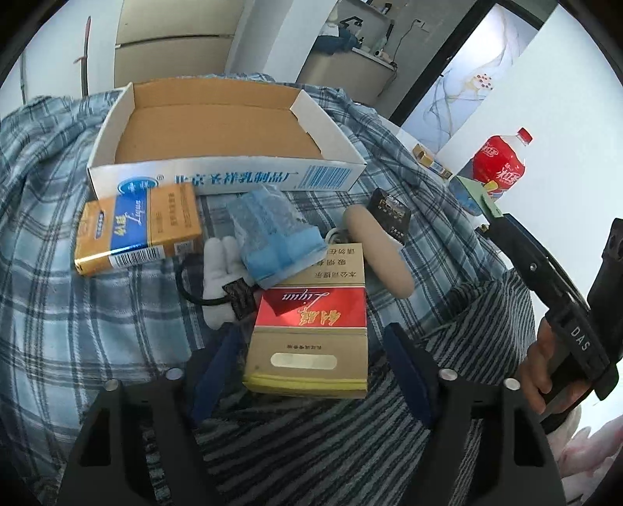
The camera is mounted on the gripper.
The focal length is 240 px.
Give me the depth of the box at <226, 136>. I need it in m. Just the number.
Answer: 0.219
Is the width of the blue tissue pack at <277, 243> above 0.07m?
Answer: No.
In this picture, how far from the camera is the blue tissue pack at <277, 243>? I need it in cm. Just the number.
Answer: 11.7
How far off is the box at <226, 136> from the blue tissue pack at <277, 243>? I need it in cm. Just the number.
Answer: 17.9
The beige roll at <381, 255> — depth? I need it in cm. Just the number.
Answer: 14.0
